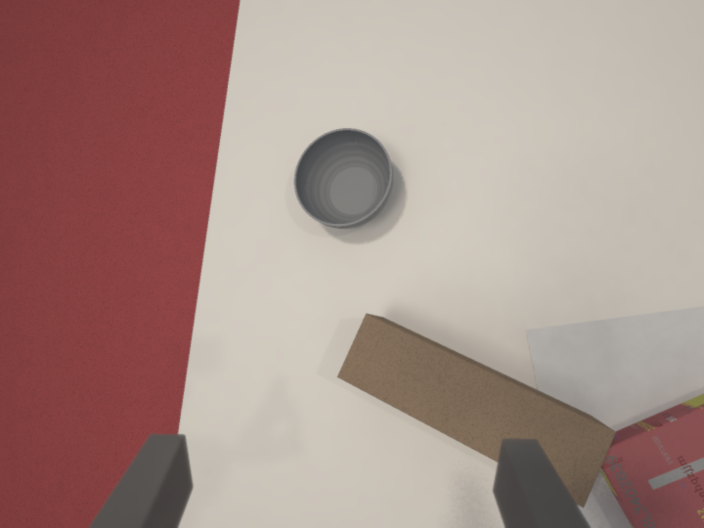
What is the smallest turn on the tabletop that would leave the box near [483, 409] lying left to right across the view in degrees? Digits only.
25
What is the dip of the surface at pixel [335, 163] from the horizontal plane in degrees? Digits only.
46
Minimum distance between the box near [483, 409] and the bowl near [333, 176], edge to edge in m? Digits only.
0.078
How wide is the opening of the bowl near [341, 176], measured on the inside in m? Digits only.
0.084
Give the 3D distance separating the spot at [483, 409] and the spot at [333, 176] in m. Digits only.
0.247
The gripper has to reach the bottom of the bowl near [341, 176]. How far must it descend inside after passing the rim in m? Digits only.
0.041
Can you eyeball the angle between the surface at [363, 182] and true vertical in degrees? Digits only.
90
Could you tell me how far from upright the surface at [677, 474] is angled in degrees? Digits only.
90
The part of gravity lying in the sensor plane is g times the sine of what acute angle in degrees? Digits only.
17
